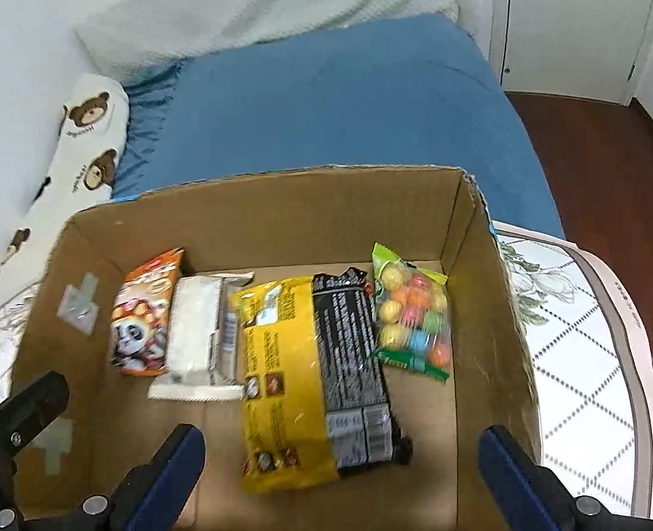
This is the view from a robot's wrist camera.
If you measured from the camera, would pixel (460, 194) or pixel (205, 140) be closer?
pixel (460, 194)
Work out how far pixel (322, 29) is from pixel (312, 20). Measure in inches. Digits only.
2.2
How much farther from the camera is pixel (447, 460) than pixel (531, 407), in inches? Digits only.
3.4
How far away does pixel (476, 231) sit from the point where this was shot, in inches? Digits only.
8.6
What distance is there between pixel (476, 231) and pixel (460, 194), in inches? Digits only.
1.4
